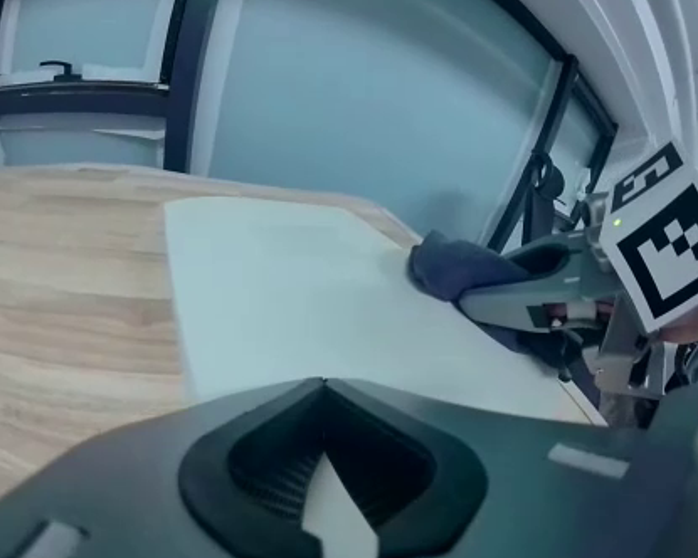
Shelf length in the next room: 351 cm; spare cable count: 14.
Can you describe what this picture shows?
A wide-angle view over a light wooden table shows a large white sheet, a second gripper with black-and-white square markers holding a dark bluish cloth on it, and frosted glass panels behind.
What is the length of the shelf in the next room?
The shelf in the next room is 351 cm long.
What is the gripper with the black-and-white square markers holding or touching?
It is holding a bunched, dark bluish cloth.
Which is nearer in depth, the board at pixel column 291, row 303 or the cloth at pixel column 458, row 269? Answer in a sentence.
Between the board at pixel column 291, row 303 and the cloth at pixel column 458, row 269, the one that comes first in depth is the board.
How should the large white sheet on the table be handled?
Lift it gently by an edge and keep it flat so that it doesn't bend or crease.
